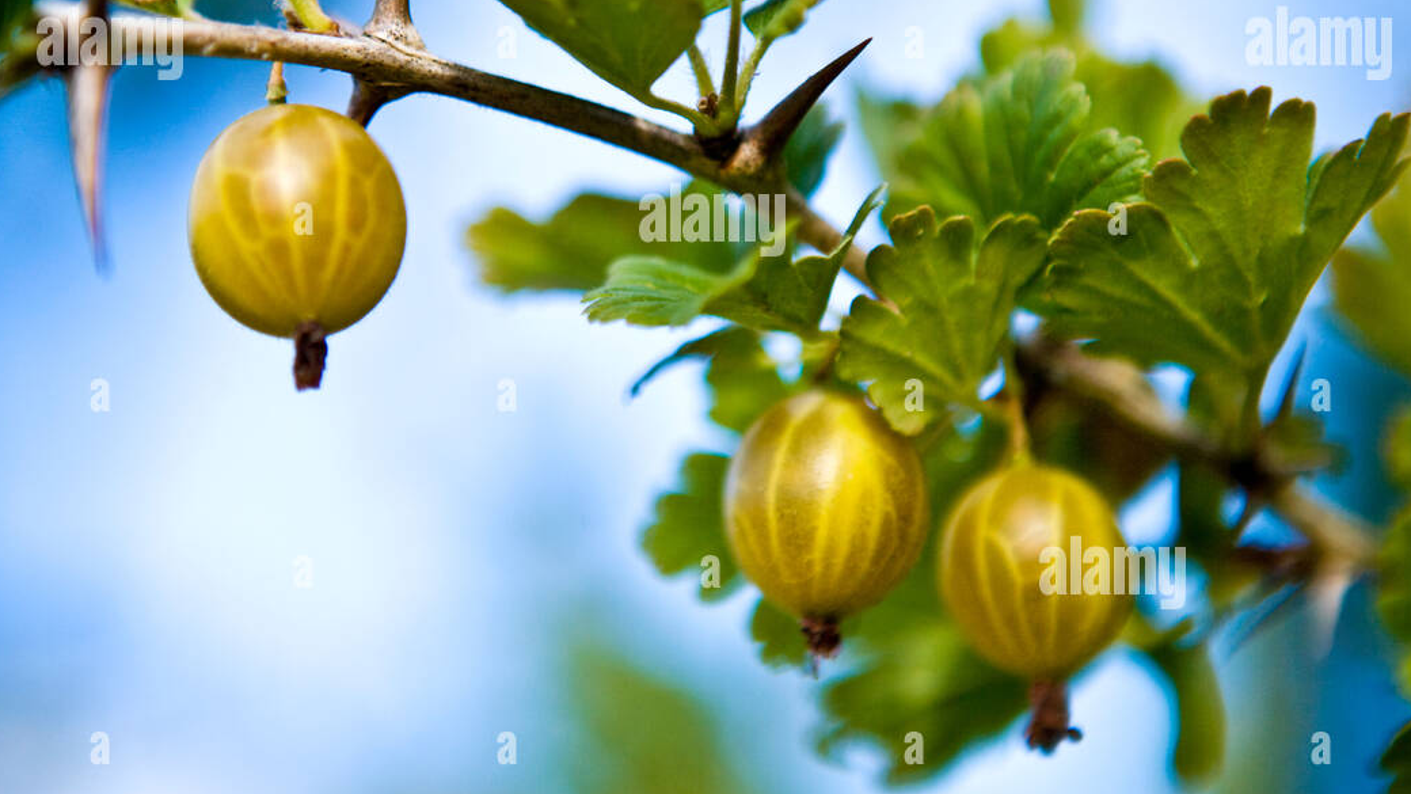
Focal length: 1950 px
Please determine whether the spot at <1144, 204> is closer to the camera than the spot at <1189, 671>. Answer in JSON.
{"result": true}
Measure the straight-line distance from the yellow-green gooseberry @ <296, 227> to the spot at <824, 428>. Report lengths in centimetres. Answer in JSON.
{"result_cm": 4.0}
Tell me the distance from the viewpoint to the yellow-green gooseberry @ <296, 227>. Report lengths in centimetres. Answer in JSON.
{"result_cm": 13.0}
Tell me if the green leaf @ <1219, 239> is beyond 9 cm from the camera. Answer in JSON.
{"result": true}
